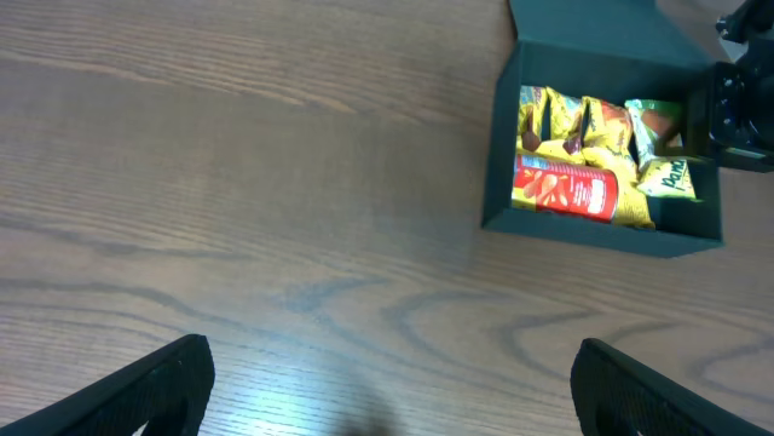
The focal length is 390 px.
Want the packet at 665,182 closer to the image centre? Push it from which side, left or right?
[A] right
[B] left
[A]
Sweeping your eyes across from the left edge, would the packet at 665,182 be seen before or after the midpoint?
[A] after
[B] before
[A]
